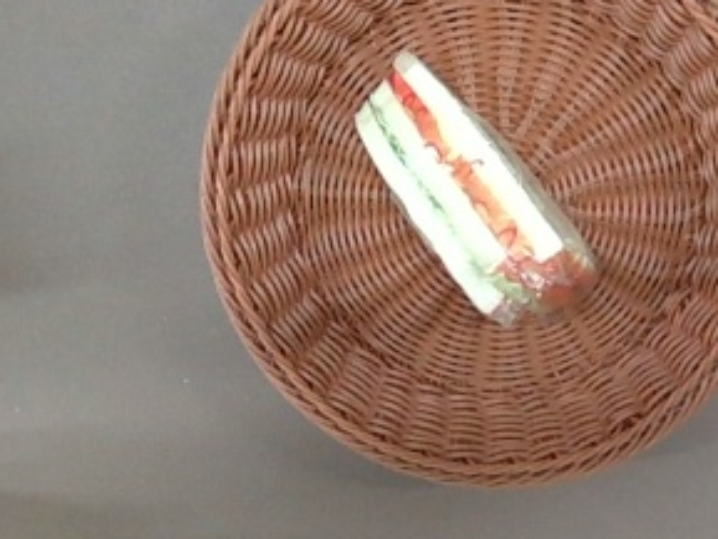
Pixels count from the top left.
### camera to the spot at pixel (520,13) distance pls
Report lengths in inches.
19.7

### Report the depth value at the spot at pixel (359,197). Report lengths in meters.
0.530

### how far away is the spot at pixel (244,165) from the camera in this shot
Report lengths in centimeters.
50.6

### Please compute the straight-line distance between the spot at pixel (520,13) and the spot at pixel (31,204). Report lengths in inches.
11.4

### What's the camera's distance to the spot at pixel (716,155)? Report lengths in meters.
0.485

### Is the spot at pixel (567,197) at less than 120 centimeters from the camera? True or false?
True.

